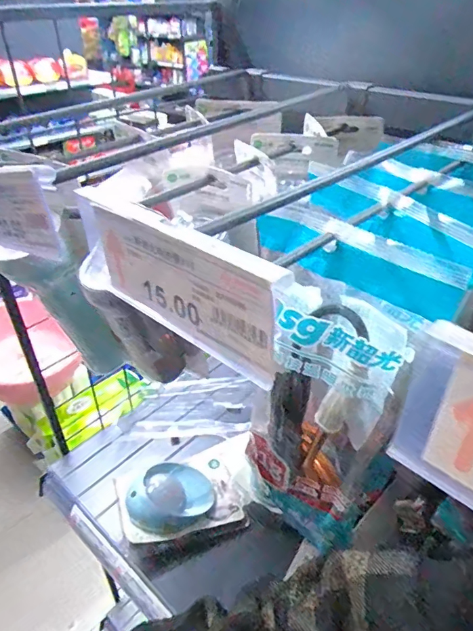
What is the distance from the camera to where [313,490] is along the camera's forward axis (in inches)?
12.89

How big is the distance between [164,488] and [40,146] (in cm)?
38.4

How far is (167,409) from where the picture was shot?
675 millimetres

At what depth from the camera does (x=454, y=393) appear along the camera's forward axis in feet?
0.34

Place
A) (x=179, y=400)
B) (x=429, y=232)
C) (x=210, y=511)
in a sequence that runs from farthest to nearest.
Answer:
1. (x=179, y=400)
2. (x=210, y=511)
3. (x=429, y=232)

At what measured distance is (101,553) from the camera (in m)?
0.52

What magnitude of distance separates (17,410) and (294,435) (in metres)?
2.28

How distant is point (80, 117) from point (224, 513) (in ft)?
1.46

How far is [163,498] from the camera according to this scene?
51.8 centimetres

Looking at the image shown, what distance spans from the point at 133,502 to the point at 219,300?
0.43m

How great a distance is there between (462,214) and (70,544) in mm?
2265

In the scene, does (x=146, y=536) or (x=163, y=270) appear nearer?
(x=163, y=270)

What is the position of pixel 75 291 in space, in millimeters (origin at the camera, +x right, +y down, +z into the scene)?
(-146, -22, 413)

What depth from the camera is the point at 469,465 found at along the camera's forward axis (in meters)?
0.11

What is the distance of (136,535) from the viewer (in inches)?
19.50

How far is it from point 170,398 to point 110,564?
9.03 inches

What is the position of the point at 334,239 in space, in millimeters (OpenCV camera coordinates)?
(52, -41, 242)

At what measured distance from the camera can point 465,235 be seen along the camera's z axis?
0.837 ft

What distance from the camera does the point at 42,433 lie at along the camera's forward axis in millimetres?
1827

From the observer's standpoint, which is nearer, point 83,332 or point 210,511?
point 83,332

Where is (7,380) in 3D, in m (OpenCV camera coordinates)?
(-0.899, 0.254, 1.782)

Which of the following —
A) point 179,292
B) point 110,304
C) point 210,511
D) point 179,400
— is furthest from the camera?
point 179,400

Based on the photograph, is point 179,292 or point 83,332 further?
point 83,332
